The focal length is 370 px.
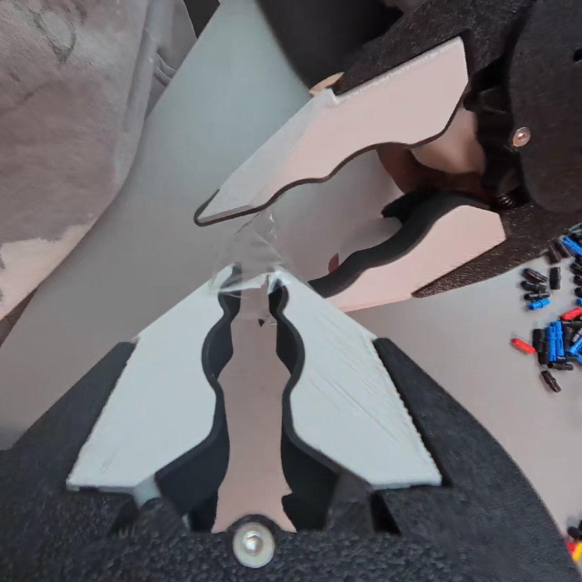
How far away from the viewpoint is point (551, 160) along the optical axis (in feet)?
0.452

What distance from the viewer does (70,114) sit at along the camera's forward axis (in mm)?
167

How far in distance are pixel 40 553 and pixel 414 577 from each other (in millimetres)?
53

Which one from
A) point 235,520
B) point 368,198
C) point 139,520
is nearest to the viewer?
point 139,520

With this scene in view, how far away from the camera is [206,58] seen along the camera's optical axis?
24.2 centimetres

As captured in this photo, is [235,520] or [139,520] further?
[235,520]

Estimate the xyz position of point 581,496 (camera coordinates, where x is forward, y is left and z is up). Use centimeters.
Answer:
(27.6, -20.1, -14.5)

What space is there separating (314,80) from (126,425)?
0.812 ft

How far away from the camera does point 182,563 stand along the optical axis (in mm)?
47

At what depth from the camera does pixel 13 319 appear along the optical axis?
20.9cm

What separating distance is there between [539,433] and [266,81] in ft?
0.998

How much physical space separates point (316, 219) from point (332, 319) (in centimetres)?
15.5

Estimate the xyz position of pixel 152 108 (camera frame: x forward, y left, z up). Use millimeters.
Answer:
(237, 92, 118)

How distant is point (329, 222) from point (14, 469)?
219 millimetres

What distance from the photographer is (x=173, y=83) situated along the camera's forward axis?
0.774 feet

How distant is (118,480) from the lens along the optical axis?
0.060 m

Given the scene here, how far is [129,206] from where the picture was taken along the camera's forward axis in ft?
0.737

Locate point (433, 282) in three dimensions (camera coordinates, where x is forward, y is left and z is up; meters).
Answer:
(0.158, -0.057, 0.003)

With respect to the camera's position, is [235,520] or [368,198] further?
[368,198]

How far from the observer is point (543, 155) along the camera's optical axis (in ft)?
0.447

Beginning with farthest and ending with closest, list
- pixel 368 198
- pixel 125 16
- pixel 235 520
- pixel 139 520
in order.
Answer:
pixel 368 198, pixel 235 520, pixel 125 16, pixel 139 520

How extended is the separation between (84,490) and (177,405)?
2.2 cm

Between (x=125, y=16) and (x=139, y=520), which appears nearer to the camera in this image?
(x=139, y=520)
